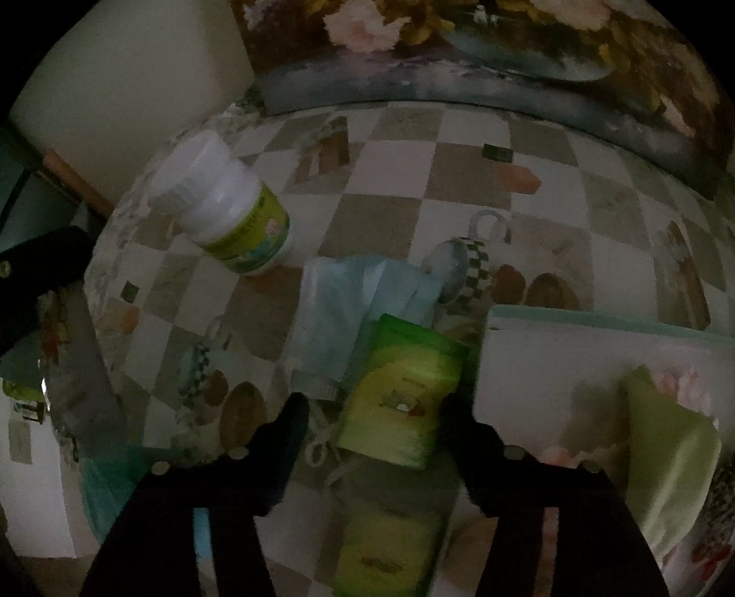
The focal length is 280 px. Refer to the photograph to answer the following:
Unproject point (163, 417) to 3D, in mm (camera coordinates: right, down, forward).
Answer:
(-169, 76, 174)

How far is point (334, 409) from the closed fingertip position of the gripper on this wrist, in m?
0.031

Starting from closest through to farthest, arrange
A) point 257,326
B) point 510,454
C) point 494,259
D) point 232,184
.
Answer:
point 510,454, point 232,184, point 494,259, point 257,326

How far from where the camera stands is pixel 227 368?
0.173m

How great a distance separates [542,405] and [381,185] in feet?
0.581

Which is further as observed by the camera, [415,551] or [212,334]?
[212,334]

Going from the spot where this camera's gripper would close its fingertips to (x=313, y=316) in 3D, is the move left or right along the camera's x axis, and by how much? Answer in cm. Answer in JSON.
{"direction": "left", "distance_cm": 3.1}

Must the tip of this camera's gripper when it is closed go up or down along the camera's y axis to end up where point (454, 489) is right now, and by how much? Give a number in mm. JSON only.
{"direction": "down", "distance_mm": 47}

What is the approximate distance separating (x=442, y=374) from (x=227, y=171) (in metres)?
0.144

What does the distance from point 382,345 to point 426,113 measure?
0.755 ft

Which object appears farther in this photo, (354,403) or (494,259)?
(494,259)

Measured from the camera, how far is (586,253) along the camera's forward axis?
0.138 metres

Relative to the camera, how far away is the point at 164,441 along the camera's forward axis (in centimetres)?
16.7

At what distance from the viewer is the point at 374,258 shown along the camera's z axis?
14.9 cm

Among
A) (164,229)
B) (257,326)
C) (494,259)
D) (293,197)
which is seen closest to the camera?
(494,259)

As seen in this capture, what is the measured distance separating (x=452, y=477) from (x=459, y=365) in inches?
2.35

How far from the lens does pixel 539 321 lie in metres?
0.117

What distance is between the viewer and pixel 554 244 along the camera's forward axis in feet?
0.477

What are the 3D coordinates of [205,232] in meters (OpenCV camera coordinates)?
(-0.092, -0.050, 0.130)

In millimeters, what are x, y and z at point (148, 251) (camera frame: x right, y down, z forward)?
(-243, -78, 228)

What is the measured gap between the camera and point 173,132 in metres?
0.396

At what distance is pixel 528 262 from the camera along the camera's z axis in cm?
14.7

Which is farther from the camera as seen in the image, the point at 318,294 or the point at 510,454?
the point at 318,294

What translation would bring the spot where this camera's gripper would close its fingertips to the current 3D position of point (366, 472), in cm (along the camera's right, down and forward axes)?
(-0.4, 4.2, 0.4)

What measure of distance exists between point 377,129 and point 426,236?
134 millimetres

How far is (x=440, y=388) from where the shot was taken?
0.113 m

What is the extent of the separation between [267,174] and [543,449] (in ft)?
0.980
